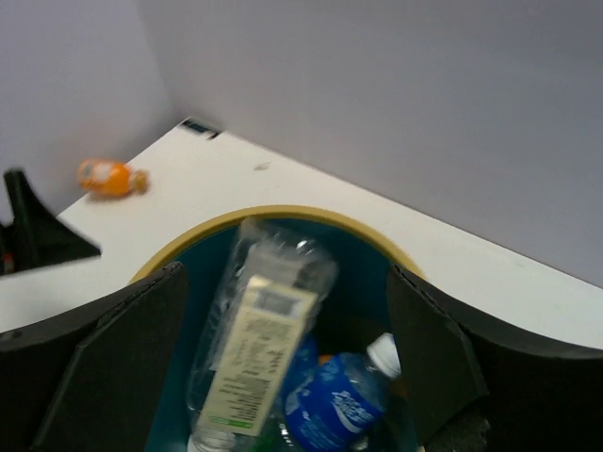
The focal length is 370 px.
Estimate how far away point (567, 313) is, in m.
0.541
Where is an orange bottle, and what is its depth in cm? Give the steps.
Position in the image: (101, 176)
Endpoints: (110, 195), (114, 161)
Span in the image = √((114 - 110)² + (195 - 161)²) = 34 px
Actual span ≈ 6.8 cm
Depth = focal length × actual span / span in the image = 370 × 6.8 / 34 = 74.0 cm
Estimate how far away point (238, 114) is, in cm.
78.6
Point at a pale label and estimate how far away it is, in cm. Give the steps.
Position in the image: (268, 325)
Endpoints: (225, 348), (286, 370)
Span in the image = √((286 - 225)² + (370 - 348)²) = 65 px
Actual span ≈ 5.3 cm
Depth = focal length × actual span / span in the image = 370 × 5.3 / 65 = 30.2 cm
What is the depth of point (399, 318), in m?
0.129
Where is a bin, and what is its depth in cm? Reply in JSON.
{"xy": [354, 315], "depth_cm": 38.7}
